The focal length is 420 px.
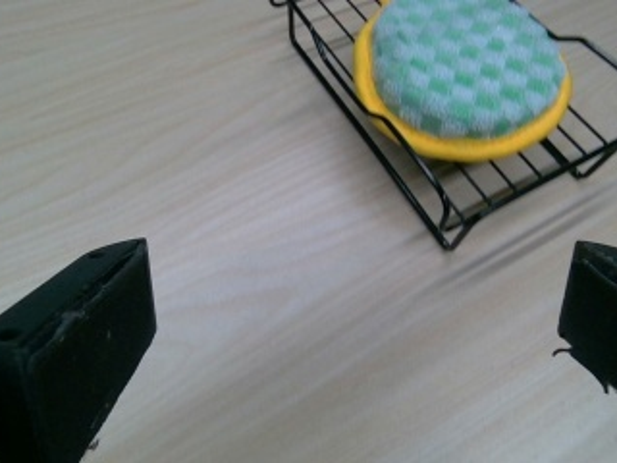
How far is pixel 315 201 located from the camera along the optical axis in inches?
9.93

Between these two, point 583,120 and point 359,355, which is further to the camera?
point 583,120

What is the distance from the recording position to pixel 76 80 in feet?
0.968

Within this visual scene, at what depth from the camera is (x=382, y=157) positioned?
0.264 meters

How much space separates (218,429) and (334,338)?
70 mm

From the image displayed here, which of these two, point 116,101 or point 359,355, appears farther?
point 116,101

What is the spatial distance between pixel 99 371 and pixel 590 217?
10.87 inches

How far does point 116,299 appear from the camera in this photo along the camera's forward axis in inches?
2.96

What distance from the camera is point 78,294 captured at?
0.068m

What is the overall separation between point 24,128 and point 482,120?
281 mm

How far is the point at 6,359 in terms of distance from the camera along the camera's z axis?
5.5 centimetres

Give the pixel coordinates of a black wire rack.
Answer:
(448, 207)

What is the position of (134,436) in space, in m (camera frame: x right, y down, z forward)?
(-0.081, 0.095, 0.195)

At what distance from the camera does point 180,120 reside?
280 mm

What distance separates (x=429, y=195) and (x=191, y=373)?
167mm

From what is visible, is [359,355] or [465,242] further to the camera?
[465,242]

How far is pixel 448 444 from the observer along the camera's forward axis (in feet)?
0.637

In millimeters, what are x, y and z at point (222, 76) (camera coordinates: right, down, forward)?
(-61, -110, 298)
